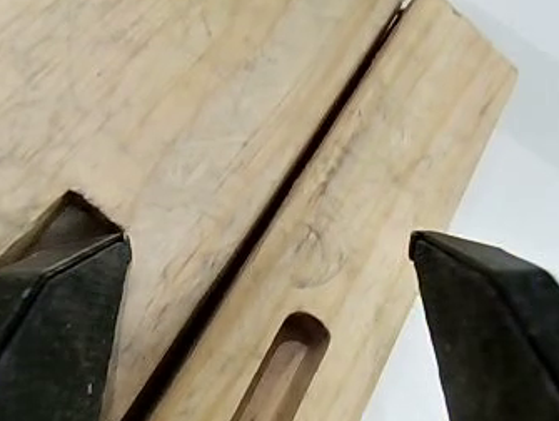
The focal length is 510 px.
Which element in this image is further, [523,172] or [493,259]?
[523,172]

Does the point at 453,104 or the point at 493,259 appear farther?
the point at 453,104

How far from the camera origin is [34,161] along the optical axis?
0.095 meters

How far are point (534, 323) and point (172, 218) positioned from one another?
0.067 m

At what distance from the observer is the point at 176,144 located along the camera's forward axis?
0.105 m

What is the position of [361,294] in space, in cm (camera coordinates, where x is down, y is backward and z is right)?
(1.9, -11.1, 1.8)

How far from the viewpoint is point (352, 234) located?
0.377 feet

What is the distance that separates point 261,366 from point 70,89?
2.64 inches

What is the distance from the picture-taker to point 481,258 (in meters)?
0.080

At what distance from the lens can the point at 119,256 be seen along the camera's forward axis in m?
0.091

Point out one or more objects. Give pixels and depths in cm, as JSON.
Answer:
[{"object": "slotted leg", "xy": [322, 336], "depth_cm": 10.7}]

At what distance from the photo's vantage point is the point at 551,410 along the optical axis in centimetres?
5.7

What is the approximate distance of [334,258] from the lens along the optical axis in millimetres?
112

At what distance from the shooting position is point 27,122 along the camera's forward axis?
0.096 m

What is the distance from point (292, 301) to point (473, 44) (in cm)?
9.0

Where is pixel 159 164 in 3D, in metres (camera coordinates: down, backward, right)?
(-0.009, -0.103, -0.024)

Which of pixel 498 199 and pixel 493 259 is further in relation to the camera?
pixel 498 199

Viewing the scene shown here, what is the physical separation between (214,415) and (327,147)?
63mm
